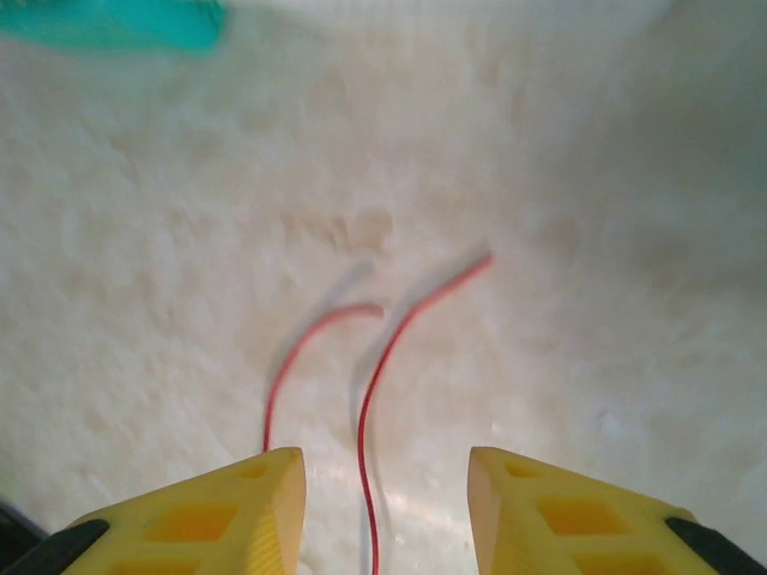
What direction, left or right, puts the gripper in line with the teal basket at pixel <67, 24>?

left

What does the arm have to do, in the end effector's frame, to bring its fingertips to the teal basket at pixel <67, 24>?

Left by 6.5 inches; up by 3.6 inches; forward by 8.4 inches

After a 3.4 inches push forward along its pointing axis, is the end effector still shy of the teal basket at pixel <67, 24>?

Yep

